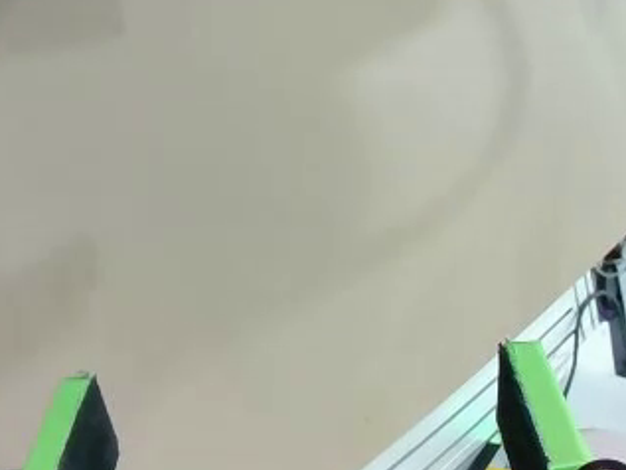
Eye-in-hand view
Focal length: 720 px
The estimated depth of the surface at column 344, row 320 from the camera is 427 millimetres.
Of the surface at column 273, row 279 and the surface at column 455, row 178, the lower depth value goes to the surface at column 273, row 279.
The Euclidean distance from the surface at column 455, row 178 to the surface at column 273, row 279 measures 169 millimetres.
